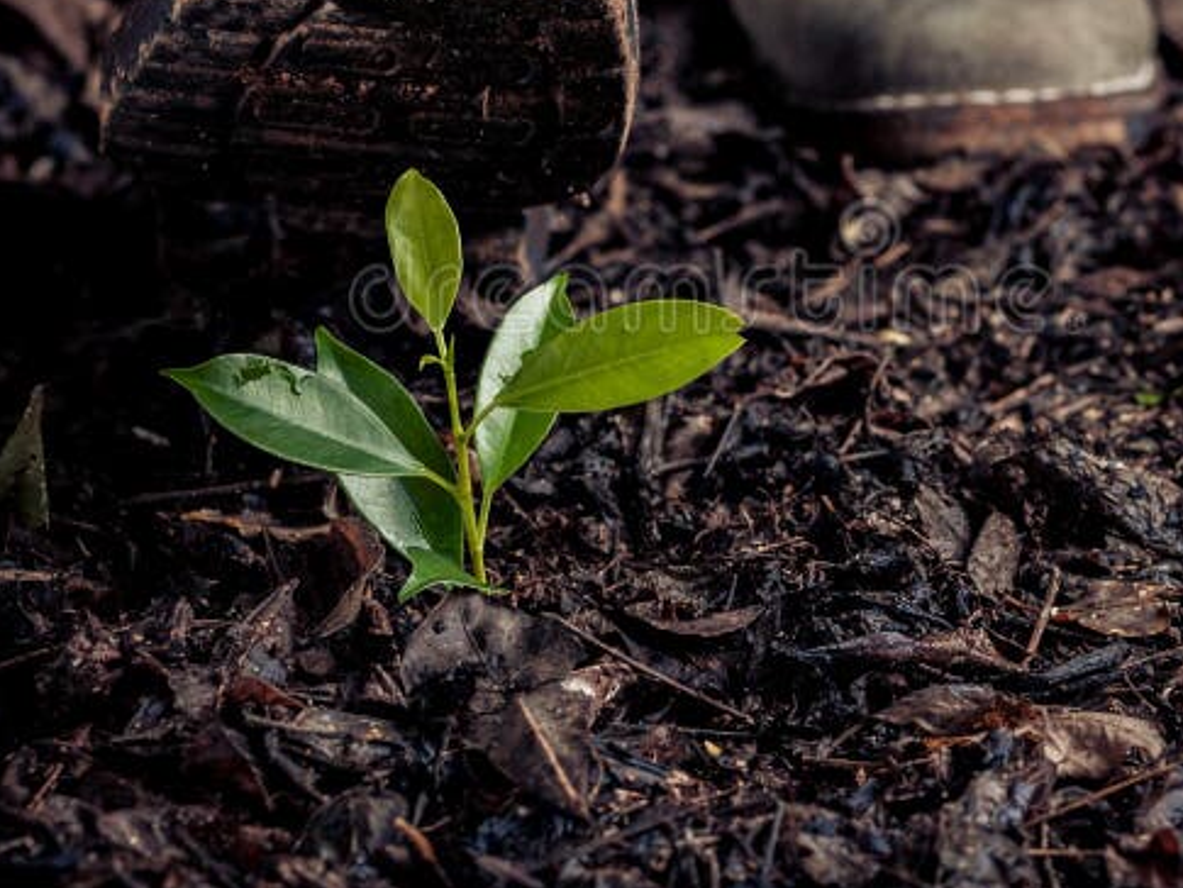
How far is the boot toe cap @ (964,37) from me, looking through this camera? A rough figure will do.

57 cm from the camera.

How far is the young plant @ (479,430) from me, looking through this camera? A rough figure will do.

43 cm from the camera.

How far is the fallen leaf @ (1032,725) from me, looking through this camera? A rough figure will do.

41 cm from the camera.

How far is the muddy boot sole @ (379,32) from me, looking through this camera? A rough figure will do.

44 cm from the camera.

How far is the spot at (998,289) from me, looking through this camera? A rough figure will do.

53 cm from the camera.

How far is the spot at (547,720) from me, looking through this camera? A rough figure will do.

40 cm from the camera.

